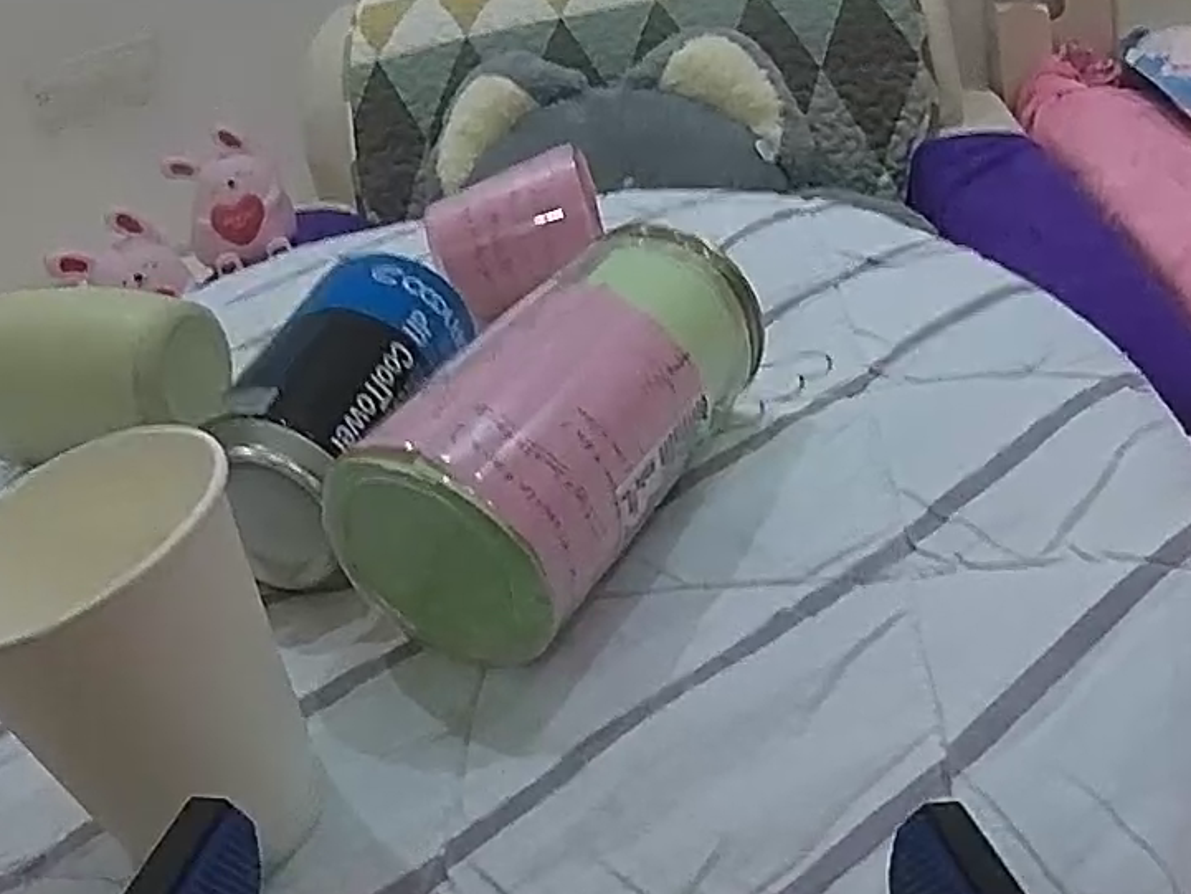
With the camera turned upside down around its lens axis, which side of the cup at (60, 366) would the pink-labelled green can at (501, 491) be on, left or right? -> left
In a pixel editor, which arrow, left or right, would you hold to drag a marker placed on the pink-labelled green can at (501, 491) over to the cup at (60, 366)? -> left
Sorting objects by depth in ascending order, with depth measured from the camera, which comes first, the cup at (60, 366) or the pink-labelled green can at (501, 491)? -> the pink-labelled green can
